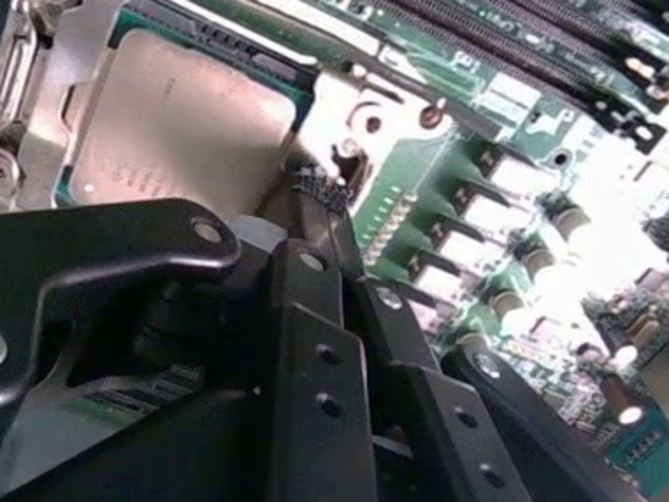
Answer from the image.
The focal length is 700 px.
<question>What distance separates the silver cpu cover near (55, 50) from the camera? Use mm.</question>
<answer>135 mm</answer>
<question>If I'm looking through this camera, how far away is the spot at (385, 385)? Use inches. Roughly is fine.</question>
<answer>4 in</answer>
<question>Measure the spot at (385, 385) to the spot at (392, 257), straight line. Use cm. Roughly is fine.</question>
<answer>7 cm</answer>
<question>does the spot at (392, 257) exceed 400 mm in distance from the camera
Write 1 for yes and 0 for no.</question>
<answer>0</answer>
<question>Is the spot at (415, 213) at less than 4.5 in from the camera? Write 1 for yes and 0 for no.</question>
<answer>0</answer>
